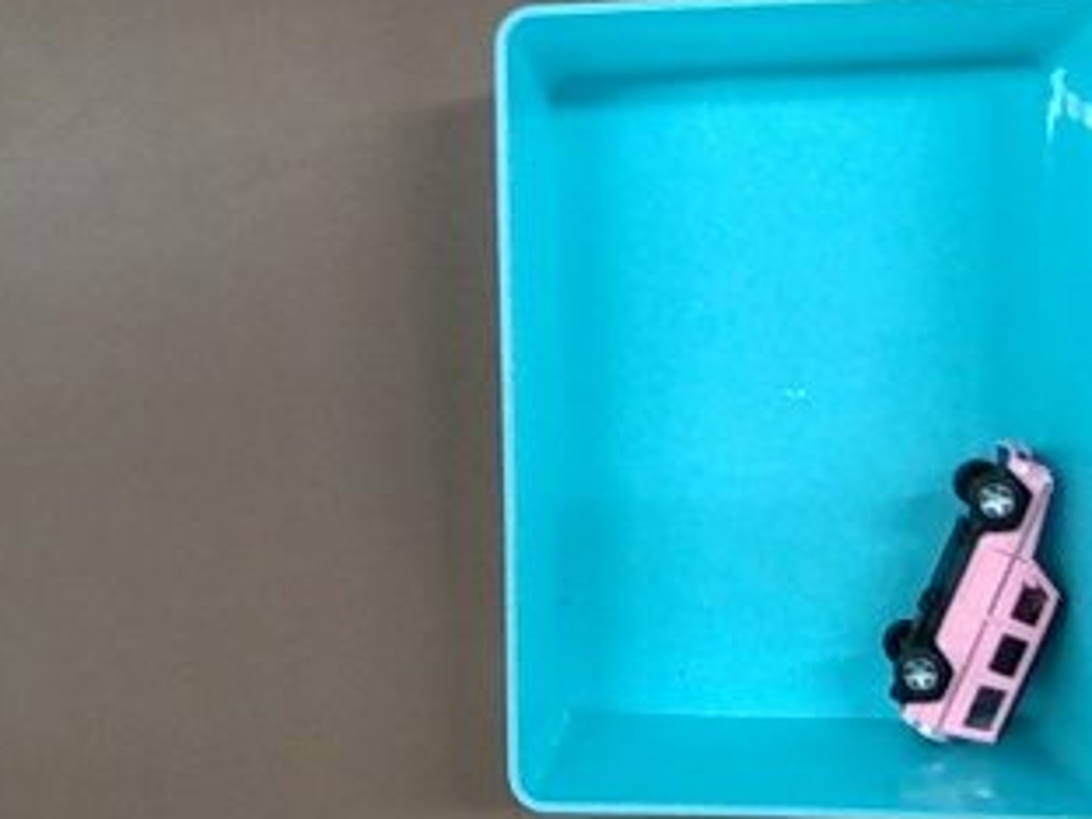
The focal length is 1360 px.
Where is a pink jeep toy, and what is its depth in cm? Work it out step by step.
Location: (964, 659)
Endpoints: (921, 733), (1042, 465)
Span in pixels = √((1042 - 921)² + (733 - 465)²) = 294 px
True span ≈ 12.5 cm
Depth = focal length · true span / span in pixels = 1360 · 12.5 / 294 = 57.8 cm
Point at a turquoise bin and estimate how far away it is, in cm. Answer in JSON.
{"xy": [824, 232], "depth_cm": 61.5}
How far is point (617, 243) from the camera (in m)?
0.628
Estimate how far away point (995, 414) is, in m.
0.611
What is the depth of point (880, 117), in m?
0.608
